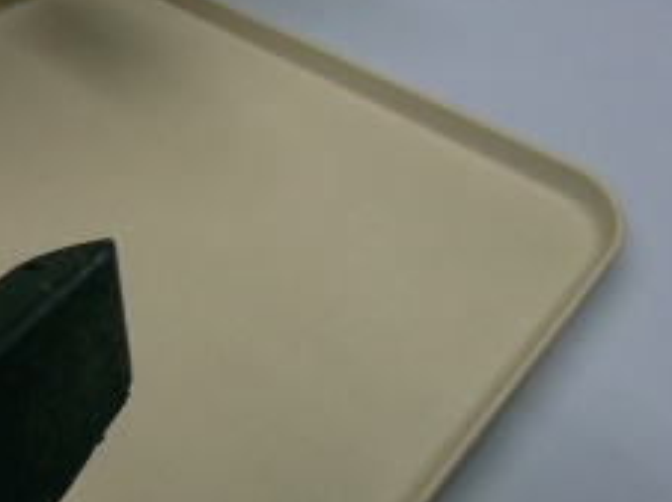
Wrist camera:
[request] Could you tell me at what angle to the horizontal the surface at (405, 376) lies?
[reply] 0 deg.
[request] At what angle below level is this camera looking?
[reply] 49 deg.
